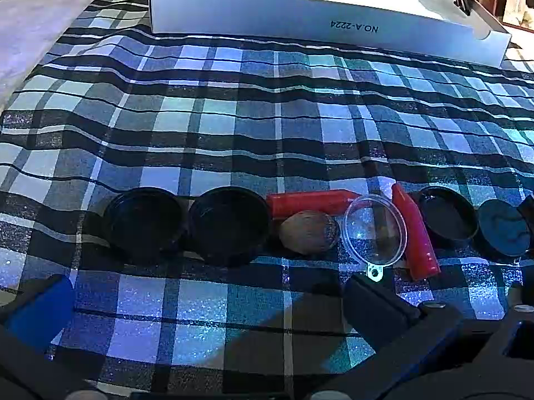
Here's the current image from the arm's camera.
Edge to edge, how wide is the dark puck near (230, 219)? I need it in cm. Return JSON.
Answer: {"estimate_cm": 3.3}
At what distance from the camera does the plaid cloth near (122, 106) appear? I need it in cm. Return JSON.
Answer: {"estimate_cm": 23.4}
How far does the dark puck near (230, 219) lie from the point of view of this shot? I need it in cm. Return JSON.
Answer: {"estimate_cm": 16.8}
